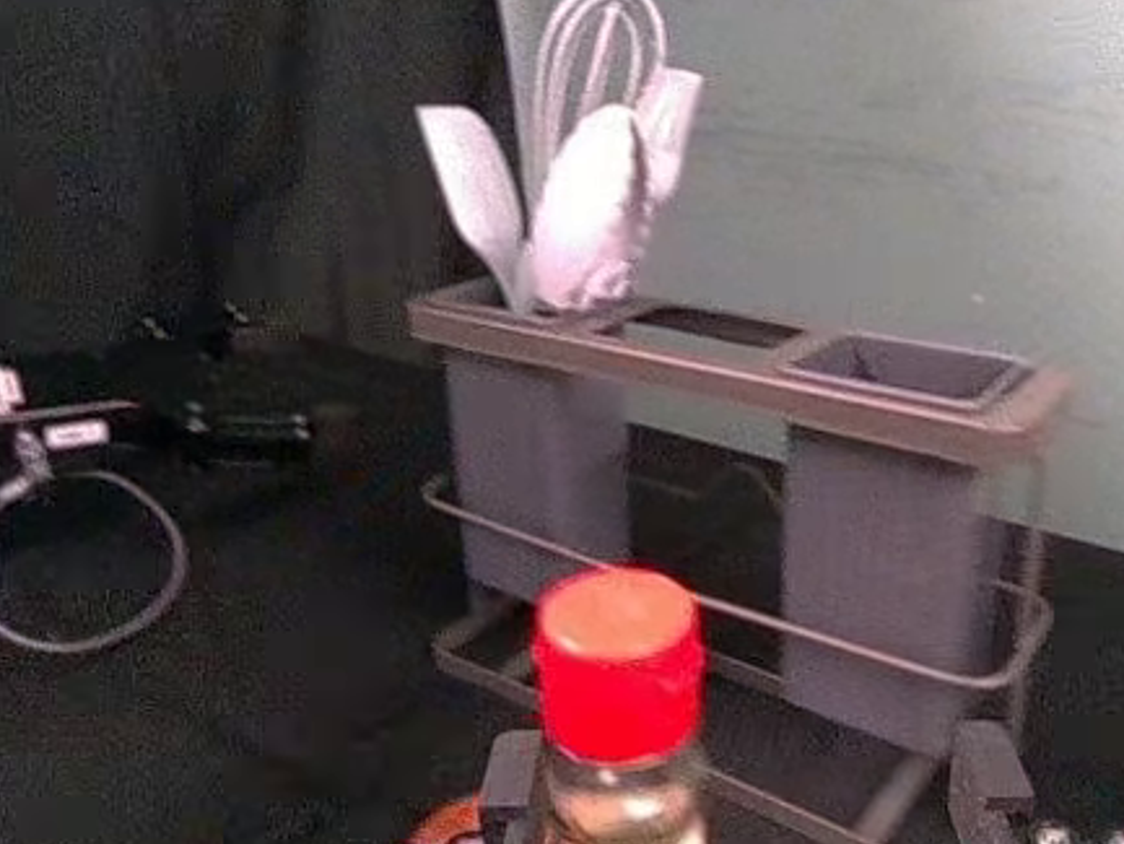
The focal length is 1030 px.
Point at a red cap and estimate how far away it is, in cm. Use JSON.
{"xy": [619, 634], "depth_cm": 18.3}
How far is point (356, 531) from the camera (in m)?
0.546
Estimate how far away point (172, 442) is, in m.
0.436
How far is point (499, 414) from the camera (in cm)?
38.8
